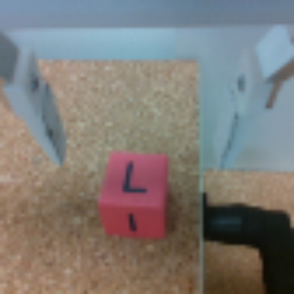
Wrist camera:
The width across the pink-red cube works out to 1.3 inches.
